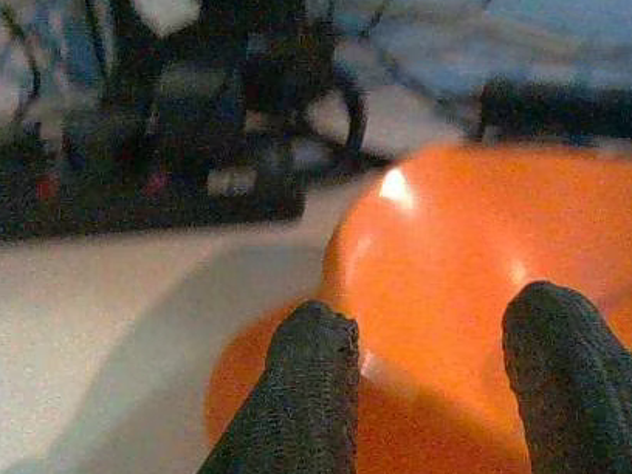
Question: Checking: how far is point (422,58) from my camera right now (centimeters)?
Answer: 53.1

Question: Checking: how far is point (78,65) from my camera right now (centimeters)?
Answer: 55.2

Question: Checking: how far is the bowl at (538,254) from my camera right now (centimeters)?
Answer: 24.2

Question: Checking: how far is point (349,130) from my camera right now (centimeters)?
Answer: 39.9

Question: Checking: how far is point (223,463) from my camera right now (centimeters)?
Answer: 6.7

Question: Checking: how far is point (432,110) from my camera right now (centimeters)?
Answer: 50.3

